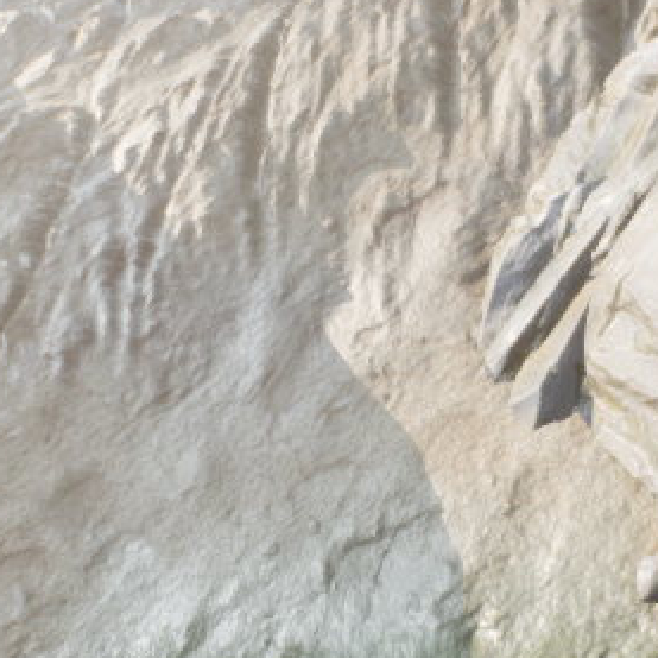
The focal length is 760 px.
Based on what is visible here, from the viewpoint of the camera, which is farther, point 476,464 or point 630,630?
point 476,464

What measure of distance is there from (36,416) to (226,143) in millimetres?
14949

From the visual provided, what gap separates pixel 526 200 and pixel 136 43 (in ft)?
111

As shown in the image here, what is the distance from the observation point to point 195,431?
998 inches

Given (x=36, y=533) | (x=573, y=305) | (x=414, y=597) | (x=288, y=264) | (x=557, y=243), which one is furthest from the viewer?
(x=288, y=264)

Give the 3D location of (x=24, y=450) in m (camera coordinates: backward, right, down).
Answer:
(-27.38, -10.86, 4.39)

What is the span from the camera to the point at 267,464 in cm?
2290

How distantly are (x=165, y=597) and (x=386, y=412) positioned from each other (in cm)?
804

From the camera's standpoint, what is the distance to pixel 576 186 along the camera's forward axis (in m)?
22.6

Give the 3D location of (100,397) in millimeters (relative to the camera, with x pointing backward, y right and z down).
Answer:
(-27946, -8297, 2571)

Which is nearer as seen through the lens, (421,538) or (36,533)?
(421,538)

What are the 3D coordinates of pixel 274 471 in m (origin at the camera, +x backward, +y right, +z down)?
(-22.54, -1.60, 4.29)

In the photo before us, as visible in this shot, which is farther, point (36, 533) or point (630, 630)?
point (36, 533)

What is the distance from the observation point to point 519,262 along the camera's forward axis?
22710 millimetres

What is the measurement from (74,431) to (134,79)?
26.4 metres

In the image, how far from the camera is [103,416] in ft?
89.6

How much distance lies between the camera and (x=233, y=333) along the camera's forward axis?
92.0ft

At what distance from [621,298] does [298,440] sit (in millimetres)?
10202

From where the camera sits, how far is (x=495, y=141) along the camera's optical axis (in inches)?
1092

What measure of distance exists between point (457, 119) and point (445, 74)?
3.24 m

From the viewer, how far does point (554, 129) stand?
26417 mm

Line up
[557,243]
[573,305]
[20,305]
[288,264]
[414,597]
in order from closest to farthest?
[414,597], [573,305], [557,243], [288,264], [20,305]

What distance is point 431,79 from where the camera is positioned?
104 ft
